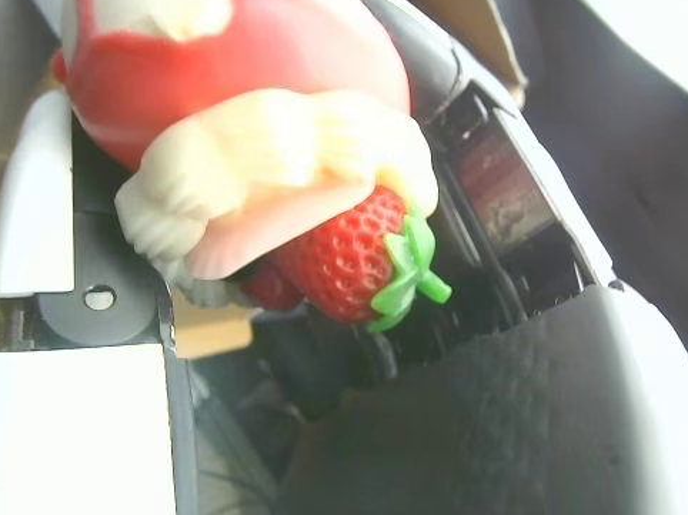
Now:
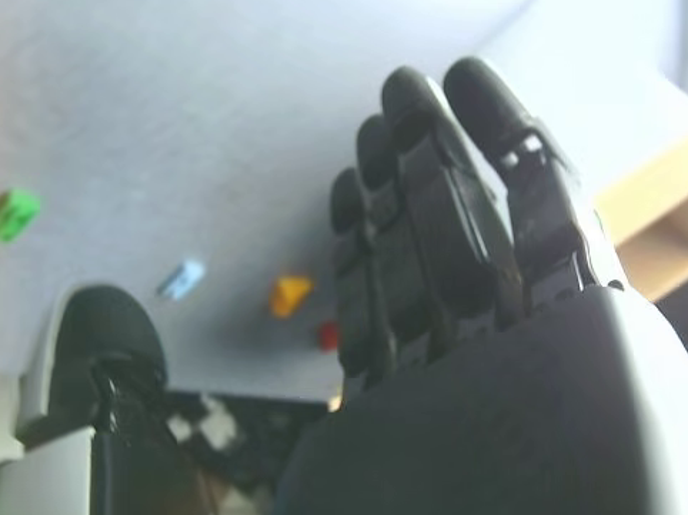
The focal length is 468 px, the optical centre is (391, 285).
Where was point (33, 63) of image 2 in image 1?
out of view
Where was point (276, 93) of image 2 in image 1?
out of view
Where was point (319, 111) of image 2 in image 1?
out of view
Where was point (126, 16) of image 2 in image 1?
out of view
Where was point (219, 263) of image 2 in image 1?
out of view
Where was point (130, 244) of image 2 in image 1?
out of view
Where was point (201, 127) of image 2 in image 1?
out of view
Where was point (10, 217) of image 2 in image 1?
out of view
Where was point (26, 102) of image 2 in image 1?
out of view
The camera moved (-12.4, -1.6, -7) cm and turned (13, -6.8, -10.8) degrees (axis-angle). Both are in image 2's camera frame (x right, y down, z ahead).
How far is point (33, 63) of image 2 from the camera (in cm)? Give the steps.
Match in image 1: out of view, so can't triangulate
Depth by eye ~ 21.5 cm
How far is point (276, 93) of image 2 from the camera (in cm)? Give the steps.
Match in image 1: out of view, so can't triangulate
Depth by eye ~ 28.1 cm
